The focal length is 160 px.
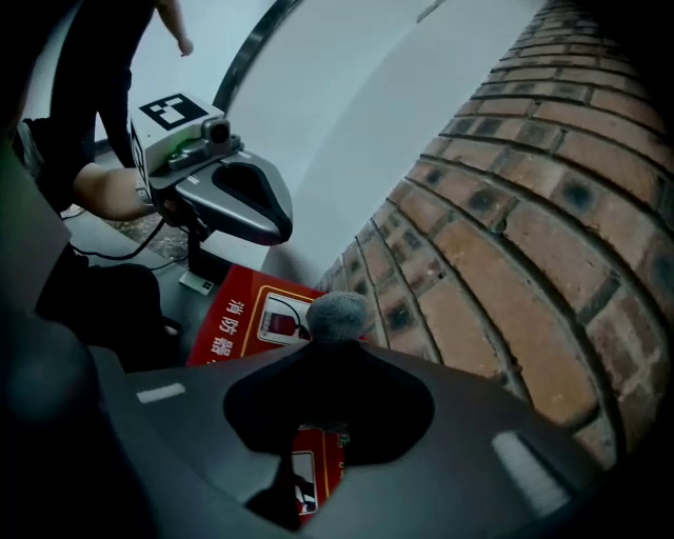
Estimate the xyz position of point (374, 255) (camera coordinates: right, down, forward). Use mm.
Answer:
(75, -17, 300)

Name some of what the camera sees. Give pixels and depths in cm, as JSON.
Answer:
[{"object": "grey fuzzy cloth", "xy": [337, 315], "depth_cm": 10.0}]

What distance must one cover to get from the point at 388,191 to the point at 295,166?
235 millimetres

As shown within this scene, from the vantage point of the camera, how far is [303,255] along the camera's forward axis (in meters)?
0.45

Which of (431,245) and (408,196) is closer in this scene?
(431,245)

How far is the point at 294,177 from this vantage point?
37.2 cm

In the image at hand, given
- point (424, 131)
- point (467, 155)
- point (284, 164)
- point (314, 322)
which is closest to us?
point (314, 322)

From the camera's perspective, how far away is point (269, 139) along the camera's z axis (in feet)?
1.13

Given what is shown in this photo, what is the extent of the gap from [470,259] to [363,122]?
331 mm

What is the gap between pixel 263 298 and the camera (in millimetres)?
176

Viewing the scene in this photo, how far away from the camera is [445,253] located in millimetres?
169

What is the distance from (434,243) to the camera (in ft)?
0.62

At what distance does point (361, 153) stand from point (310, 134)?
0.14 meters

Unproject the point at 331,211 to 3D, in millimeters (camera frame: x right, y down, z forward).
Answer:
(-9, -126, 369)

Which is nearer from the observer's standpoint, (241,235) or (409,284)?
(241,235)

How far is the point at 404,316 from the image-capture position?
18.9 cm

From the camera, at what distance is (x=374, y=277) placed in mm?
275

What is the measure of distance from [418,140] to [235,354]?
0.45m
